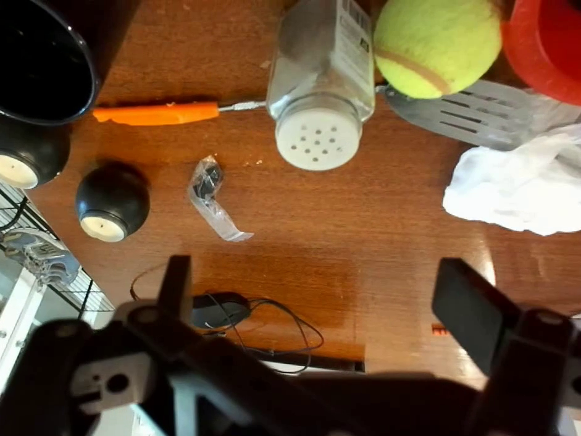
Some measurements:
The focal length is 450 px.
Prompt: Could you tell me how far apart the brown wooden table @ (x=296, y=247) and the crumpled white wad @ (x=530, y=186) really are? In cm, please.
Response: About 22.7 cm, straight-line.

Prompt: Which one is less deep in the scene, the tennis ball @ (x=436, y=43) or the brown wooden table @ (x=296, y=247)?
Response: I'd say the tennis ball.

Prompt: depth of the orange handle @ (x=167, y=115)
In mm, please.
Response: Its depth is about 343 mm.

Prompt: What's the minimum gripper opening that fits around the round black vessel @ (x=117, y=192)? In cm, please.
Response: The round black vessel @ (x=117, y=192): about 6.5 cm.

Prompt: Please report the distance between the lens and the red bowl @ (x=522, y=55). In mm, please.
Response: It's roughly 224 mm from the lens.

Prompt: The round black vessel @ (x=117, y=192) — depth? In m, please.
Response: Close to 0.401 m.

